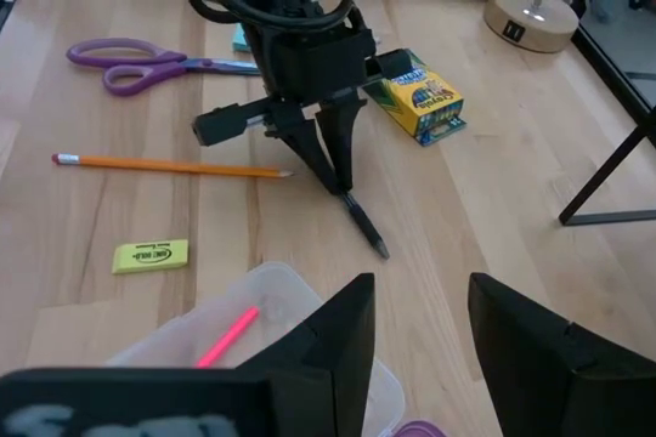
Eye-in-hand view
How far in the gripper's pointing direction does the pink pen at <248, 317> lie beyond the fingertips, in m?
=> 0.135 metres
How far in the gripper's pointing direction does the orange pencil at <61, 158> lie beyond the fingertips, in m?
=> 0.211 metres
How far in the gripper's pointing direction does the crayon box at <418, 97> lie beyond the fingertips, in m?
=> 0.331 metres
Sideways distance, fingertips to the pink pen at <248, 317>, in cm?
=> left by 10.4 centimetres
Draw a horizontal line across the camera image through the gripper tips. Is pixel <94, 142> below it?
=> no
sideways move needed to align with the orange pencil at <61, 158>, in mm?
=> left by 267 millimetres
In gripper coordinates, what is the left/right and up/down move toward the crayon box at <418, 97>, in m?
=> right by 0.025 metres, then up by 0.031 metres
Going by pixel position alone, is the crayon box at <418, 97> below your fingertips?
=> no
